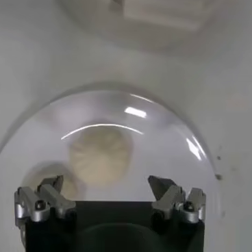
What's the bun at (98, 157)'s width (centimeters)? A rough figure will do. Return JSON.
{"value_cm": 8}

